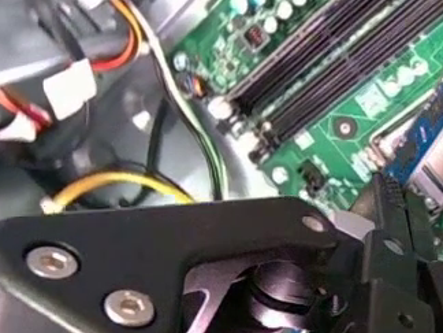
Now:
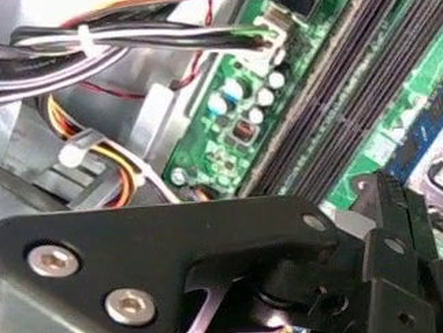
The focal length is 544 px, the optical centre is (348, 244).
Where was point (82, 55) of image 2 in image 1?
out of view
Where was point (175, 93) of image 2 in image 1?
out of view
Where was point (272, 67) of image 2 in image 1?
out of view
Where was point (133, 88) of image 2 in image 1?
out of view
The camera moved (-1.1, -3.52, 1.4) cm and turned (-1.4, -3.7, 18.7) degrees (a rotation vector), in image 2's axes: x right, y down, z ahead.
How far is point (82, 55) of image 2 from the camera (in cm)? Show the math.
Match in image 1: out of view, so can't triangulate
Depth ≈ 17.5 cm
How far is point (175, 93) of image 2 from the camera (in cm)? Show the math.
Match in image 1: out of view, so can't triangulate
Depth ≈ 23.6 cm
